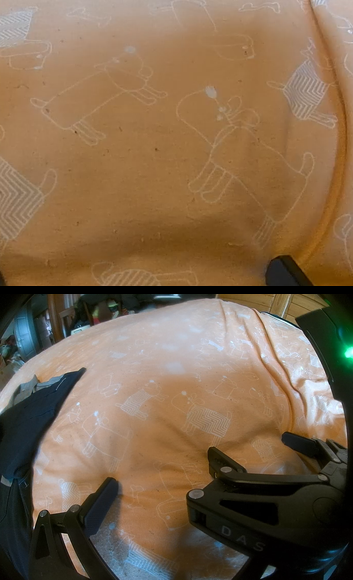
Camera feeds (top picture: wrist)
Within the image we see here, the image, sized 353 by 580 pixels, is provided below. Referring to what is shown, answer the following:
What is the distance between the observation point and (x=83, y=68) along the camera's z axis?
0.150 meters

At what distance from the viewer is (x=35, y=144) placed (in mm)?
123

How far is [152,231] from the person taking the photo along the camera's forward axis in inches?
4.20

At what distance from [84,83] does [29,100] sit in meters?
0.027

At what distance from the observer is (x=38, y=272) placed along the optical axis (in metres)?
0.095

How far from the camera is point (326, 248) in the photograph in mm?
103

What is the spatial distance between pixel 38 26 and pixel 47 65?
0.040 m

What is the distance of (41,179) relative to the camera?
0.376ft

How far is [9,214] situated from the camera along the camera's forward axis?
10.5 centimetres

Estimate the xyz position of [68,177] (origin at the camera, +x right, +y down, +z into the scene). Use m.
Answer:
(-0.041, 0.013, 0.116)

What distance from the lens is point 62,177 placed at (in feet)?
0.381

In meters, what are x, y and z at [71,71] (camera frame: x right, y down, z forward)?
(-0.051, -0.037, 0.148)

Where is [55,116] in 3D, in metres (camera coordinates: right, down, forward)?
(-0.052, -0.012, 0.132)

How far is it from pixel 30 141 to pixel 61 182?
0.082ft

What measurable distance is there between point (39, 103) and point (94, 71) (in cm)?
3.2

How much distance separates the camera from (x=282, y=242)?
0.108 meters

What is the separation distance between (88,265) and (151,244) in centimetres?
2.3

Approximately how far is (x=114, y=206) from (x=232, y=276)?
4.9 cm
